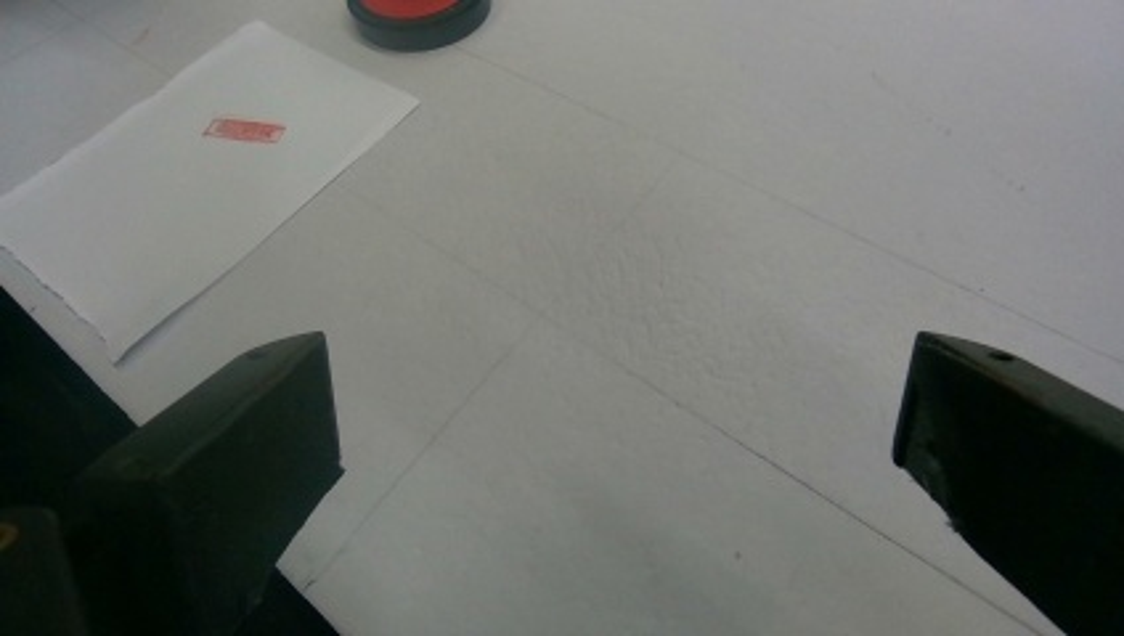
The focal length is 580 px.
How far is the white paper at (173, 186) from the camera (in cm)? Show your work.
Physical span ≈ 14.7 cm
Opposite edges: (49, 287), (330, 61)
Span in the image = sqrt((330 - 49)^2 + (287 - 61)^2) = 361 px
Depth = focal length * physical span / span in the image = 580 * 14.7 / 361 = 23.6 cm
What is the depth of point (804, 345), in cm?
18.7
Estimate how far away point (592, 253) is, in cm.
20.9
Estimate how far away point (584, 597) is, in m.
0.154
